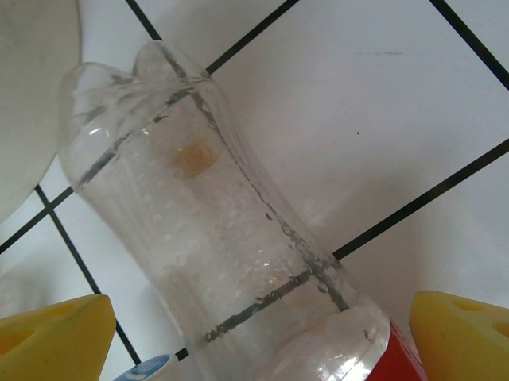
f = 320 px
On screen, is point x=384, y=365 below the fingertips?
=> Yep.
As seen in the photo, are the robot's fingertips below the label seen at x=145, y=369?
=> Nope.
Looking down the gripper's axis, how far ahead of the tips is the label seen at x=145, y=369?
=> About 2.5cm, forward only.
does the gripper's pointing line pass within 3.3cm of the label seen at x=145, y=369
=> nope
